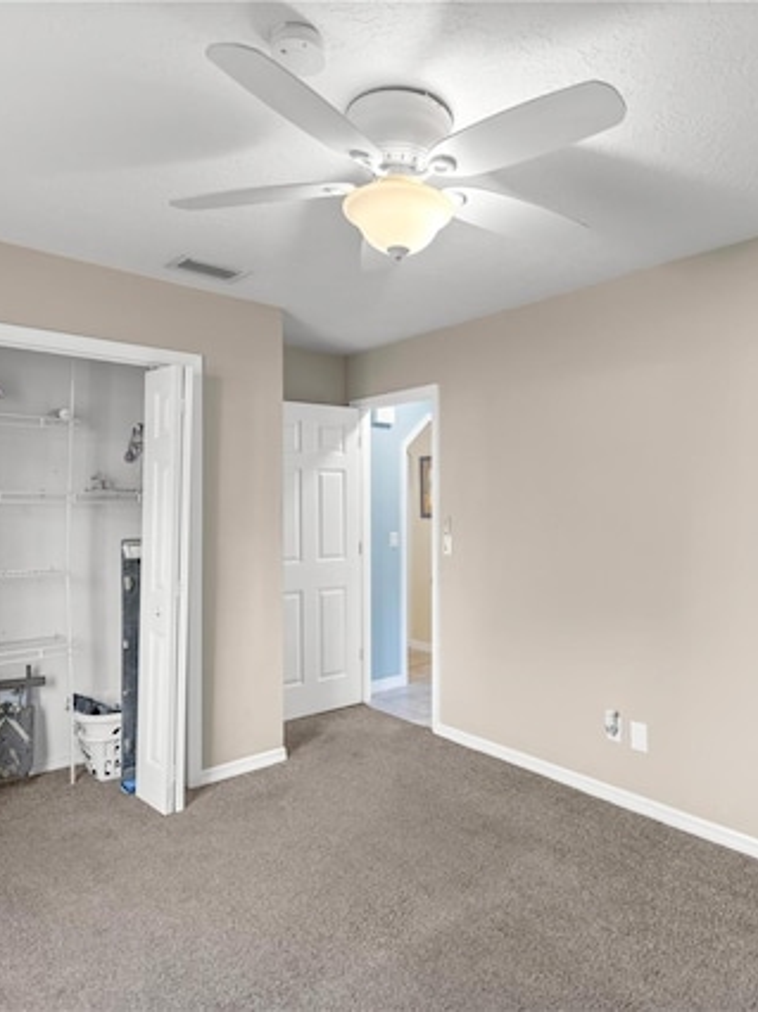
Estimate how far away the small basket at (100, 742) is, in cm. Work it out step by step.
Endpoints: (100, 714), (100, 781)
Real size ≈ 33.4 cm
Apparent size = 781 - 714 = 67 px
Focal length ≈ 720 px
Depth = focal length × real size / apparent size = 720 × 33.4 / 67 = 358.9 cm
